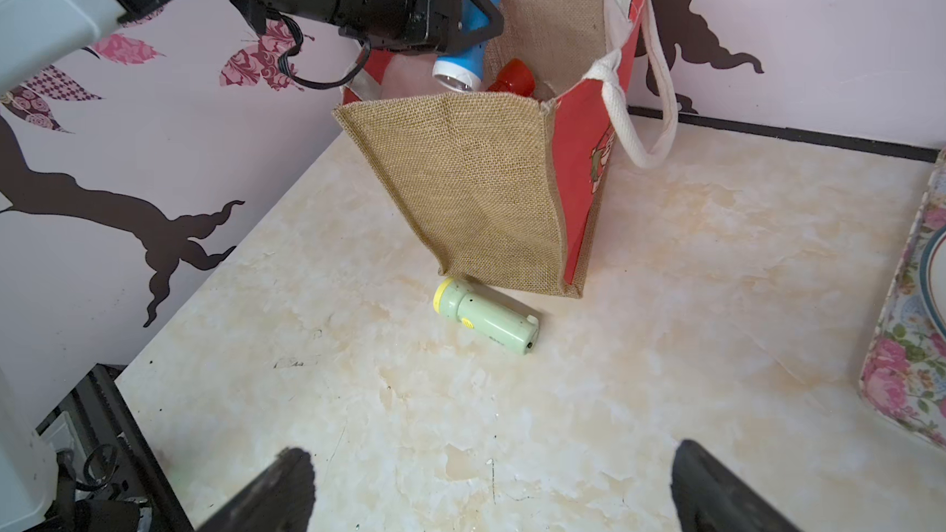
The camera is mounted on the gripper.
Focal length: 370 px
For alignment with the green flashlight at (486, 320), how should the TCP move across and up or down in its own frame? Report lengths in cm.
Go 0.8 centimeters to the left and 14.7 centimeters down.

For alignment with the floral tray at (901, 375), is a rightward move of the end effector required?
yes

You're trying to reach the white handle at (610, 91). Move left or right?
Easy: right.

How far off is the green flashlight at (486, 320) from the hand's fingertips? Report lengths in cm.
Approximately 30.5 centimeters.

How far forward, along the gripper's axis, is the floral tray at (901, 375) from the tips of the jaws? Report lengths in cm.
The floral tray at (901, 375): 17.0 centimeters.

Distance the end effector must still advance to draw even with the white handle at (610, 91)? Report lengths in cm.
It's 20.5 centimeters.

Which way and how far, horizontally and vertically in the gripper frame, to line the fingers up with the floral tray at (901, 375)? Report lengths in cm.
In the gripper's frame, pointing the fingers straight at the floral tray at (901, 375) calls for a shift of 33.5 centimeters to the right and 12.8 centimeters down.

